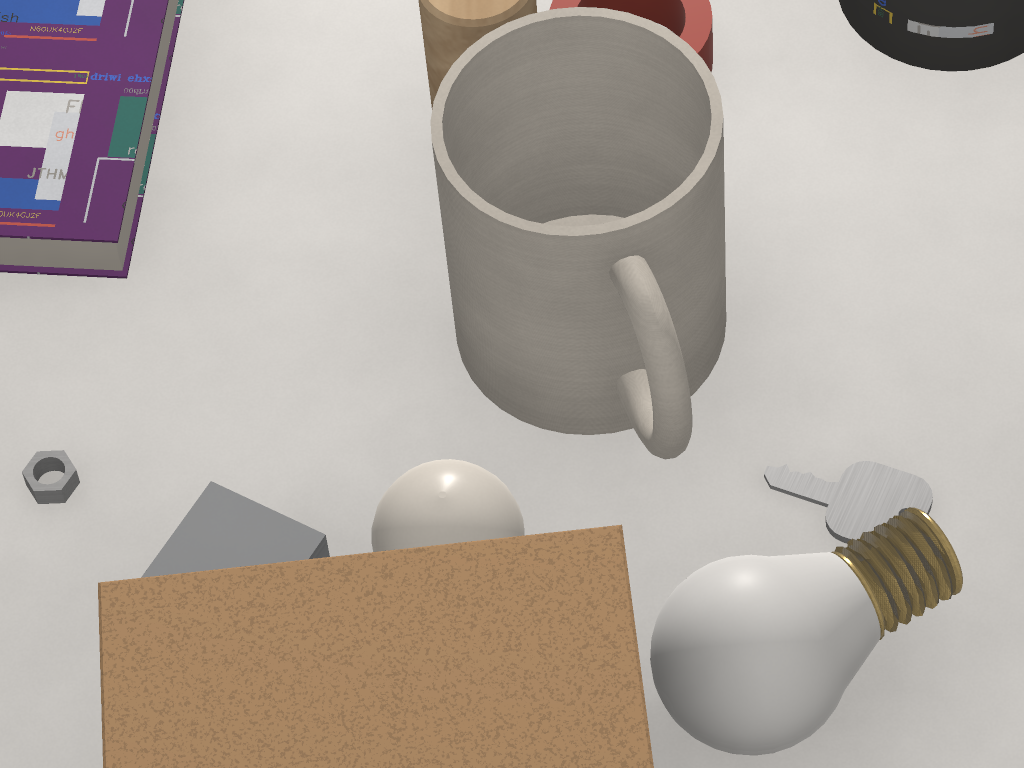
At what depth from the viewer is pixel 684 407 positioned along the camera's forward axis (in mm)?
873

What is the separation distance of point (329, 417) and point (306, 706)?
163mm

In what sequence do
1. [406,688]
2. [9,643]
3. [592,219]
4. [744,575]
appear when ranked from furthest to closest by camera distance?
[592,219]
[9,643]
[744,575]
[406,688]

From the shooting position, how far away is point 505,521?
887 millimetres

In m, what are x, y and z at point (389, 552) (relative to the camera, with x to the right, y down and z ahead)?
(-0.029, 0.040, 0.819)

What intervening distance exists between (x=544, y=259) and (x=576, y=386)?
5.6 cm

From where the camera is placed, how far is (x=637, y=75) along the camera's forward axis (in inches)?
36.21

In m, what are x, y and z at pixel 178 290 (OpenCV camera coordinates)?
(-0.094, -0.026, 0.975)

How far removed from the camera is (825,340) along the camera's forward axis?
952 millimetres

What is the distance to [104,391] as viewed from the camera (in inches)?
37.66

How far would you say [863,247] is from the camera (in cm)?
96.9

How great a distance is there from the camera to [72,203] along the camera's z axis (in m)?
0.972

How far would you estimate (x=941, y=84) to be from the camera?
3.282 ft

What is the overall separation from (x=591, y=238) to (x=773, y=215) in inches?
4.88

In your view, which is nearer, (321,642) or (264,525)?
(321,642)
